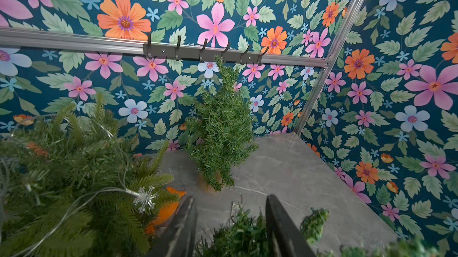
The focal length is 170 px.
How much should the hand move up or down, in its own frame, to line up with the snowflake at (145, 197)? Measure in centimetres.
down 11.3 centimetres
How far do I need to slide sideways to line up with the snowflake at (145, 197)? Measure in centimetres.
left 11.5 centimetres
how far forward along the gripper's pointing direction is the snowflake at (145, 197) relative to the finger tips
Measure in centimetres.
8.7 centimetres
